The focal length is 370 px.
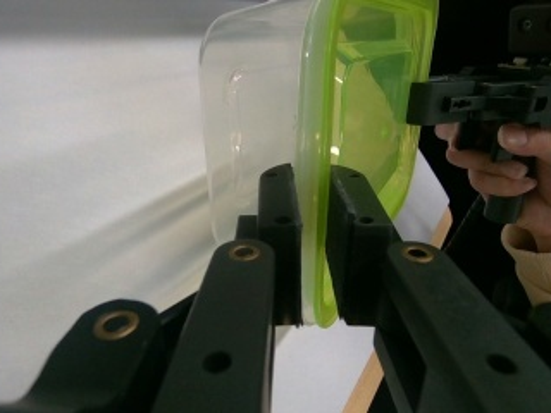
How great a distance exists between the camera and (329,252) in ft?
0.34

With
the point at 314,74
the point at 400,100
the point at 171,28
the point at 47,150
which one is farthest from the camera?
the point at 171,28

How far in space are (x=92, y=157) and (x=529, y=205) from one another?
29.7 centimetres

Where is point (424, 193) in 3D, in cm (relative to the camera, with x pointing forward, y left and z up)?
(43.8, -17.7, 1.5)

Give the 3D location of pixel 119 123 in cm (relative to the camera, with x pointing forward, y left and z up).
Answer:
(20.3, 8.5, 4.5)

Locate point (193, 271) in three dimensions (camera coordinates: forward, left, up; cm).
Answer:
(19.6, 4.3, -3.4)

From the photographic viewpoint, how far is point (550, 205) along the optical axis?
0.896ft

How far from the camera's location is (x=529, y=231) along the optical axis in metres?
0.30

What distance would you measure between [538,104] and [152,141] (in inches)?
8.74

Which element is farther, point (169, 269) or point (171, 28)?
point (171, 28)

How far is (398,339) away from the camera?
7.6 cm

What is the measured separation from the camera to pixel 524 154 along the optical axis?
0.23m

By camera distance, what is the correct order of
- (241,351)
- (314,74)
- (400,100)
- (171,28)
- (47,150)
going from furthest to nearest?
1. (171,28)
2. (400,100)
3. (47,150)
4. (314,74)
5. (241,351)

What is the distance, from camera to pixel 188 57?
0.856ft

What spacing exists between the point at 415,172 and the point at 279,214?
1.314 ft

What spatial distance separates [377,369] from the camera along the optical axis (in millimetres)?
259

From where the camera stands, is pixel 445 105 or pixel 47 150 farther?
pixel 445 105

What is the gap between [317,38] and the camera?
0.10 m

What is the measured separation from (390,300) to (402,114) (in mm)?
161

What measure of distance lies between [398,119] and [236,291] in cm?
17.9

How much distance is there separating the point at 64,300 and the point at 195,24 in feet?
0.71

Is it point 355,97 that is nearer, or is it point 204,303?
point 204,303

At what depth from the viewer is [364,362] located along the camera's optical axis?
9.93 inches
